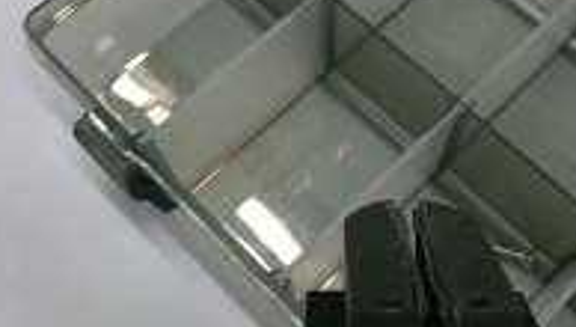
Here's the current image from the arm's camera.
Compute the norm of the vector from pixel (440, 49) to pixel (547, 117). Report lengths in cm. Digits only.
4.0
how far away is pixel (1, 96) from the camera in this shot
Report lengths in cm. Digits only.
21.5
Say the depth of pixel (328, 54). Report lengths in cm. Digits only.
19.8
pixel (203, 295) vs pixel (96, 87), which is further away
pixel (96, 87)
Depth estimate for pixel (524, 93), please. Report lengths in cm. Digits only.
19.9
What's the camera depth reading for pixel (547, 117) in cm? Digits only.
19.6
